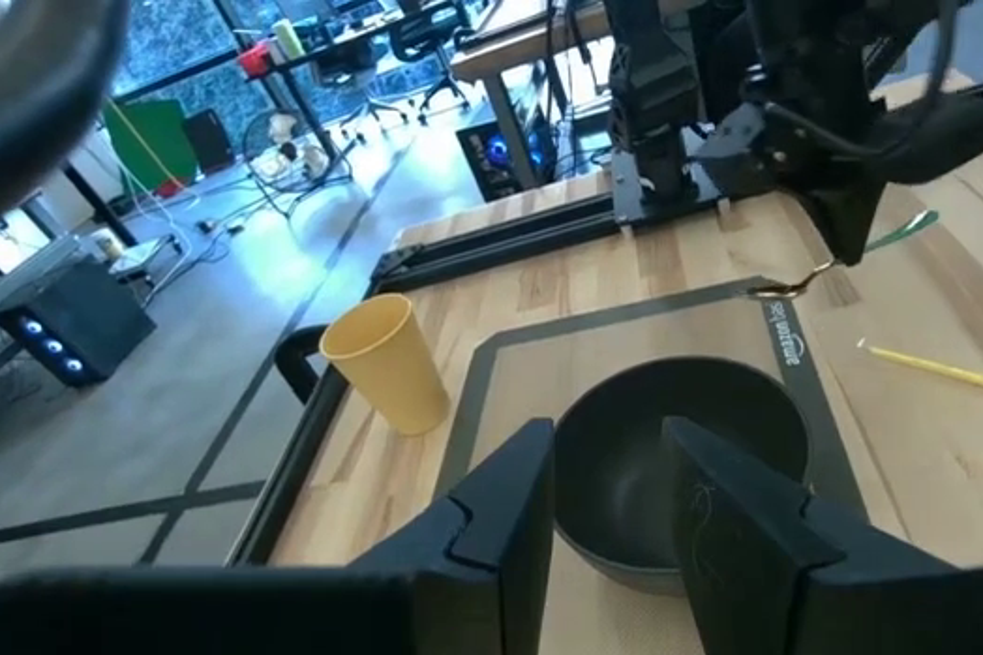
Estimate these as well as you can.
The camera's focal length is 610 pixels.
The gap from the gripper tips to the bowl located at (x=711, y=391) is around 28.9 centimeters.
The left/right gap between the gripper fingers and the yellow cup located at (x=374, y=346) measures 15.3 centimeters left.
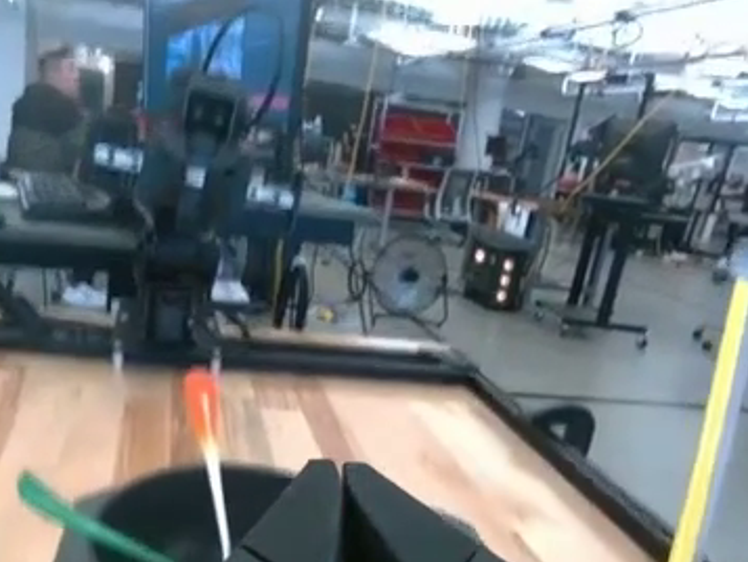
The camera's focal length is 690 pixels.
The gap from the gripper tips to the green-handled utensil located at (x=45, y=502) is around 23.2 centimeters.
